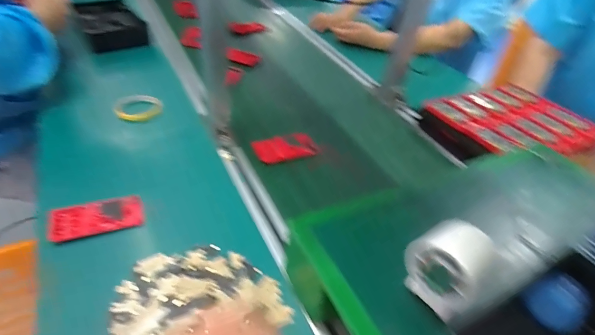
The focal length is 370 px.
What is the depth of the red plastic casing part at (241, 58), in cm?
109.8
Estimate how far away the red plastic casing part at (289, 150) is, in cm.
75.5
